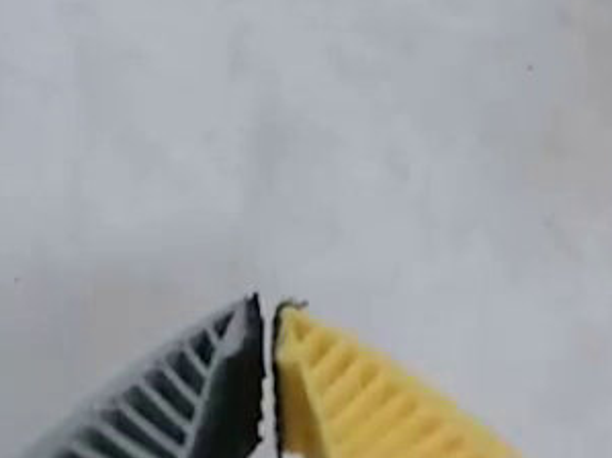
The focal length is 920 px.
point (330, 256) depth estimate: 6.5 inches.
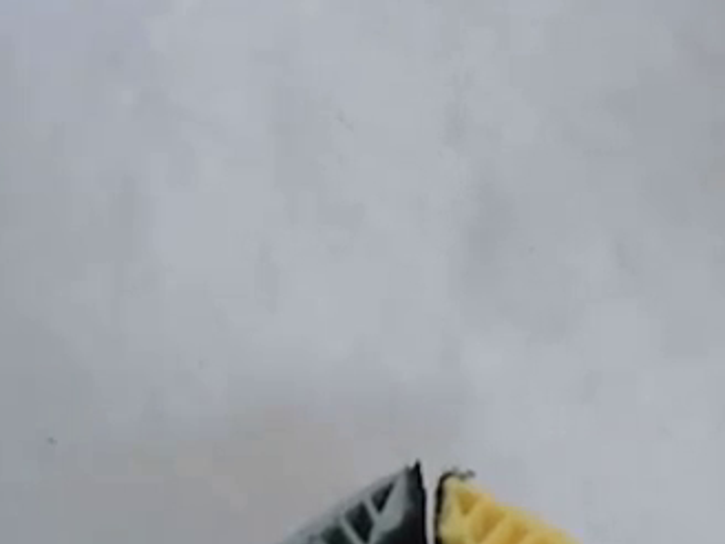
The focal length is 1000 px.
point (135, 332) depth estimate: 6.8 inches.
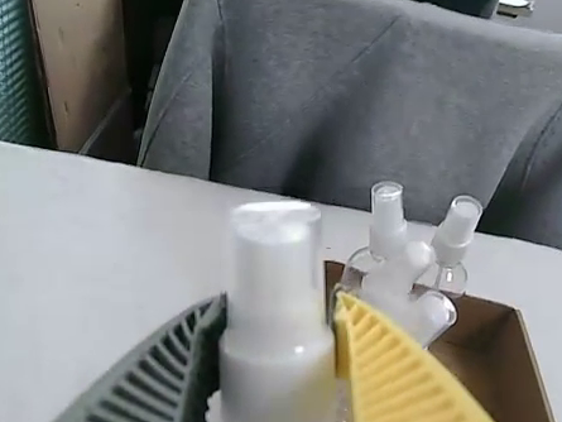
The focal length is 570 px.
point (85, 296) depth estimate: 16.0 inches.
